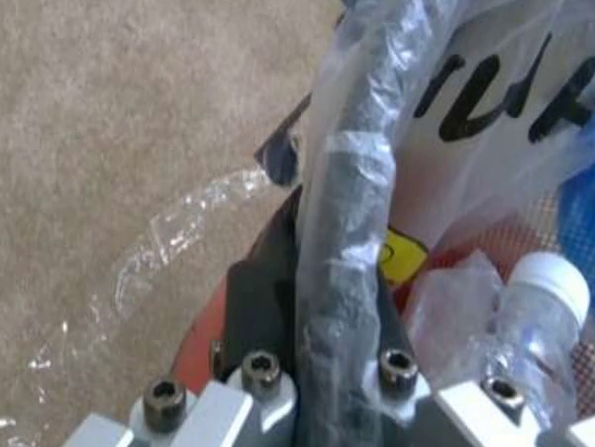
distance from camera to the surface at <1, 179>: 432 mm.
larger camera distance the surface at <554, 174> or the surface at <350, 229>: The surface at <554, 174>.
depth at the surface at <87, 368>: 404 mm.
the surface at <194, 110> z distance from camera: 562 mm.
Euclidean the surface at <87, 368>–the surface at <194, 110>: 258 mm.
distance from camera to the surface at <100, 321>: 424 mm.
